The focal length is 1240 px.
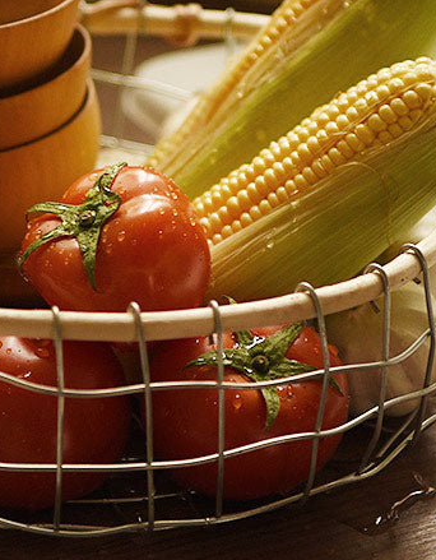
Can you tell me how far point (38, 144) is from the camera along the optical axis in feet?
1.96

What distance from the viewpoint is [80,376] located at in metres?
0.52

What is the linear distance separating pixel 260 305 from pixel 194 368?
0.06 metres

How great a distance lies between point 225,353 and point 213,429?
3cm

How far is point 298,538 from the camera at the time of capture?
1.80 feet

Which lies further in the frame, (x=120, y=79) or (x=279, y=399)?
(x=120, y=79)

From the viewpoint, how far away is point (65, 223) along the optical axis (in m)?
0.51

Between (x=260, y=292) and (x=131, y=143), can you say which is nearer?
(x=260, y=292)

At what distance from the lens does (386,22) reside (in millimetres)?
636

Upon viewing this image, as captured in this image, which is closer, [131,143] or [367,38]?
[367,38]

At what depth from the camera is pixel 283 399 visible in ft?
1.74

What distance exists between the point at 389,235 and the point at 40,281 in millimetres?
167

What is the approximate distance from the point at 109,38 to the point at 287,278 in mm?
594

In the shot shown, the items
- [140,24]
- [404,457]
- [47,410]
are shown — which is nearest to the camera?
[47,410]

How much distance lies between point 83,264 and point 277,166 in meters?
0.13

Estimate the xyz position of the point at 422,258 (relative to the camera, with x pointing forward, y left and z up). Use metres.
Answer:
(0.52, -0.09, 0.01)

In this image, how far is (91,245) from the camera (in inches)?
19.7

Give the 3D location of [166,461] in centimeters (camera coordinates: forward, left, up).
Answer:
(55, 2, -8)

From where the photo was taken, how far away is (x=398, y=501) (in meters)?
0.58

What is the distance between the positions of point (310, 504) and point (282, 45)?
0.79 ft

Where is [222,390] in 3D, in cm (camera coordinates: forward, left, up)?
(50, 0, -4)

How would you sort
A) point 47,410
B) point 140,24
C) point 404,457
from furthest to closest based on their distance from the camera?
point 140,24 → point 404,457 → point 47,410

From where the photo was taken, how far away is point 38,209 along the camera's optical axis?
20.6 inches
